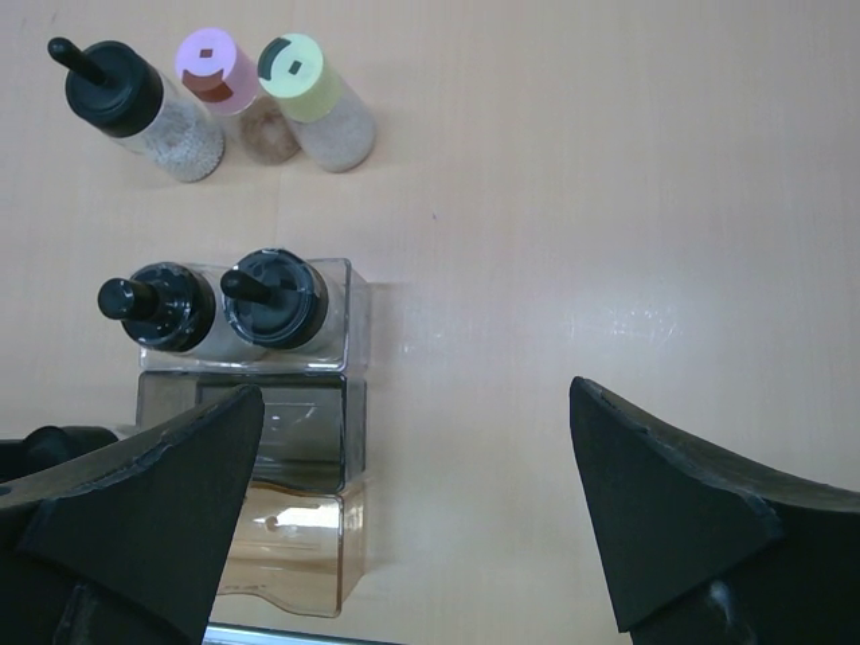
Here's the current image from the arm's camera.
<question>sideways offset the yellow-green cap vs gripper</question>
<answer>left by 8.6cm</answer>
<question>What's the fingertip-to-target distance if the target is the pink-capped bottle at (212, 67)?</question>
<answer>32.2cm</answer>
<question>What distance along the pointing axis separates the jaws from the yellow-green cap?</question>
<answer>27.4cm</answer>
